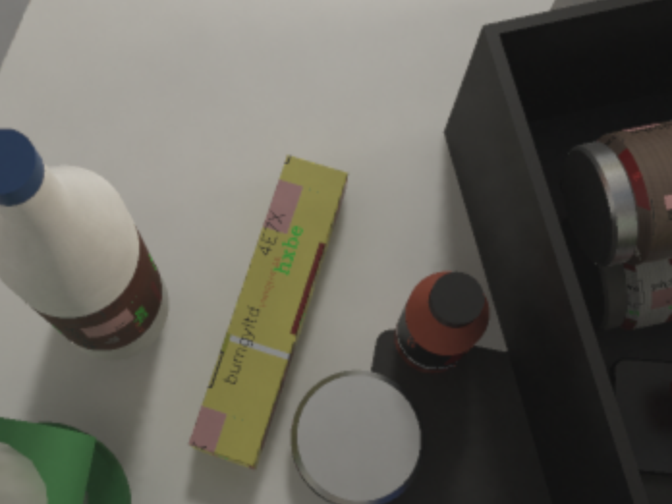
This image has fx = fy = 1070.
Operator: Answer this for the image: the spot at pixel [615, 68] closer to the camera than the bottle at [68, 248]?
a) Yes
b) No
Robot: b)
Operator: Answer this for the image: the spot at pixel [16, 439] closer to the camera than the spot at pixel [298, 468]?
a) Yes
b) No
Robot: a)
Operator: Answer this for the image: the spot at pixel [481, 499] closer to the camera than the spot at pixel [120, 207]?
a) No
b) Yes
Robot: a)
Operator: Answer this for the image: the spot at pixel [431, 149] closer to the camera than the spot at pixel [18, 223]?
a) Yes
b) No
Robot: b)
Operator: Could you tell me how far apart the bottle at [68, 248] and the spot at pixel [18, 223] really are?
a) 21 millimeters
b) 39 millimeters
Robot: b)
